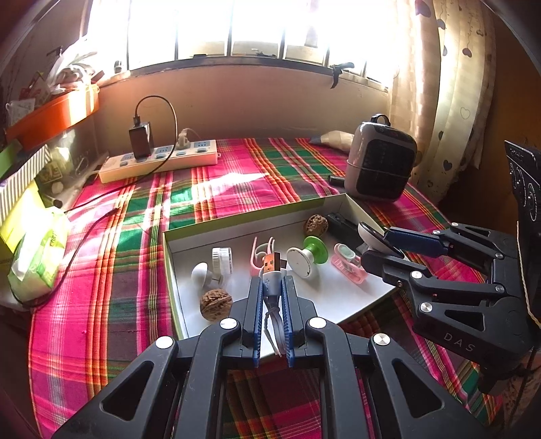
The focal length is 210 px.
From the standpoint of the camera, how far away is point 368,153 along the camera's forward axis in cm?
27.2

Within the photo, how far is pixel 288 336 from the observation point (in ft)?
0.240

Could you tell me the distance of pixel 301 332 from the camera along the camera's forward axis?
73mm

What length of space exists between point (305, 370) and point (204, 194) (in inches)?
10.55

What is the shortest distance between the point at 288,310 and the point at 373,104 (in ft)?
2.369

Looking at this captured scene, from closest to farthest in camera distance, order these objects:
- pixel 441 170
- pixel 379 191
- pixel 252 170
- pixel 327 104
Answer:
pixel 379 191
pixel 252 170
pixel 327 104
pixel 441 170

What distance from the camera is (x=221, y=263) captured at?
0.618ft

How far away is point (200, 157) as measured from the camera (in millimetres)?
356

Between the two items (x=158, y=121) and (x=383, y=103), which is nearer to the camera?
(x=158, y=121)

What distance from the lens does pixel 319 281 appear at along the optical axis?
211 millimetres

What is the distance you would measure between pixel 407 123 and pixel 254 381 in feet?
2.143

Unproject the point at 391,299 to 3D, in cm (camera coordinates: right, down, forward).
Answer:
(13.7, 7.9, 19.9)

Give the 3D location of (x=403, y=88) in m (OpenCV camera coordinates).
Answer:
(0.366, -0.388, 0.387)

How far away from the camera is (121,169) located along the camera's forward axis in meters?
0.313

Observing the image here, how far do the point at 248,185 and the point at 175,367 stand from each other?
0.945 feet

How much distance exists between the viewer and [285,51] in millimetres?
405

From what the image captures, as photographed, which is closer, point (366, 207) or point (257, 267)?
point (257, 267)
